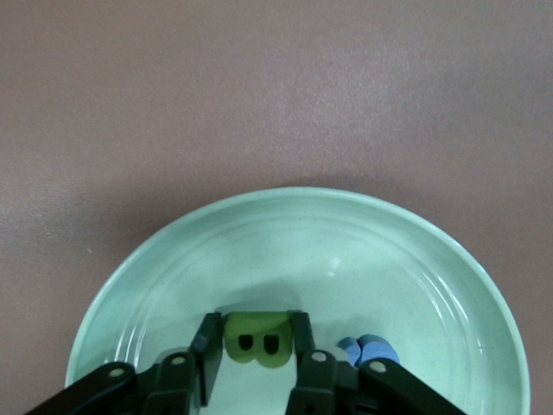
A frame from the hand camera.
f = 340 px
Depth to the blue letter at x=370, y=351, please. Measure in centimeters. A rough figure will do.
roughly 15 cm
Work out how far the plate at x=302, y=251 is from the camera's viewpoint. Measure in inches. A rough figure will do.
roughly 6 in
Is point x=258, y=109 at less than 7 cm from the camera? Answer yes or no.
no
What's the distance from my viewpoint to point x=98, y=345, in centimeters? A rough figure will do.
roughly 14 cm
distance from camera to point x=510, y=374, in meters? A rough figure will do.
roughly 0.14 m
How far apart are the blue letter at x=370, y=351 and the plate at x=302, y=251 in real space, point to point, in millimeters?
roughly 56 mm
